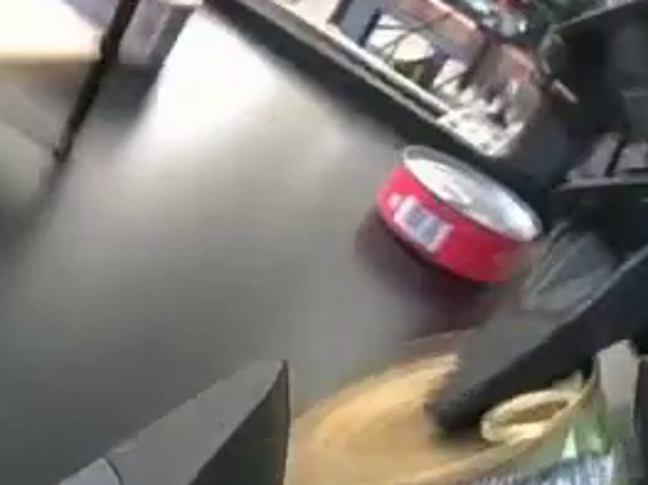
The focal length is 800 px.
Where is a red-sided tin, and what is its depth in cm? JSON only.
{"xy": [461, 222], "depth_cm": 40.6}
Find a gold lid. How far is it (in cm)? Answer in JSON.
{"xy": [370, 461], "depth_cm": 16.7}
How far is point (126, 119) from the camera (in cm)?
36.7
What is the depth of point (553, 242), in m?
0.22
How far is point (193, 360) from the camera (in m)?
0.25
